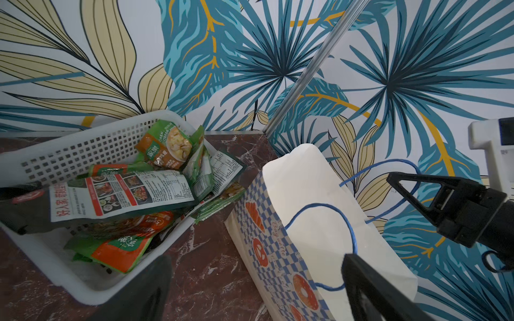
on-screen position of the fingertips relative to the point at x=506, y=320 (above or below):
above
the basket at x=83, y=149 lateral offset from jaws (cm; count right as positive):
-34
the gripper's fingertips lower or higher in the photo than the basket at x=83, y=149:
lower
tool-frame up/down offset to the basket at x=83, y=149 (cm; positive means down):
6
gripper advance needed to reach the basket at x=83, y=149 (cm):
26
